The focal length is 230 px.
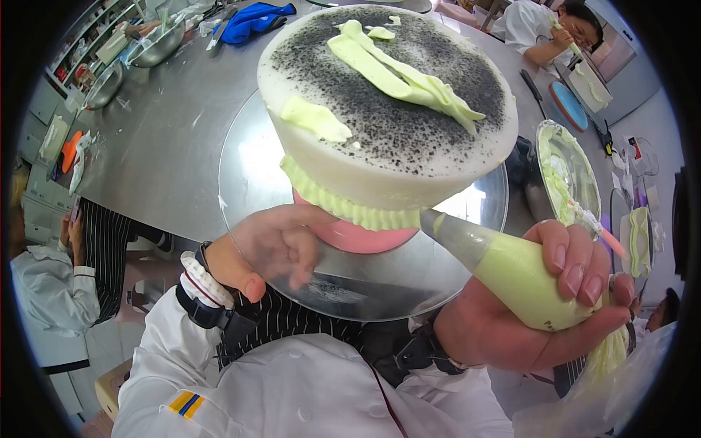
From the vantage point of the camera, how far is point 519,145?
0.297 m

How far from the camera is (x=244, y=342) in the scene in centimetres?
41.0

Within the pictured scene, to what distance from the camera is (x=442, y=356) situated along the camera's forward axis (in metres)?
0.171

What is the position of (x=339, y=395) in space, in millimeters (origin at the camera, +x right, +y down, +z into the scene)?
(-11, 199, 204)

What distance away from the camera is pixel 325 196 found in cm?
12.3

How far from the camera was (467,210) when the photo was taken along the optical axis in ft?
0.958

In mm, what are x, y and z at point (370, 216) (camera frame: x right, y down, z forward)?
(12, -4, 126)

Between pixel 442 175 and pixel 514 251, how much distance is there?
56mm

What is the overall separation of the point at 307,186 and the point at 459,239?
0.086 meters

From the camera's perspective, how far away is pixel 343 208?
0.125 m

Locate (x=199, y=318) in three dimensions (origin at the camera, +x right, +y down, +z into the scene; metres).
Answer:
(-0.181, 0.113, 0.208)

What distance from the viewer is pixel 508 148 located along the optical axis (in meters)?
0.084

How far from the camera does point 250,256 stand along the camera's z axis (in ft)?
0.639

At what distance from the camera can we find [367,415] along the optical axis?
17.3 centimetres
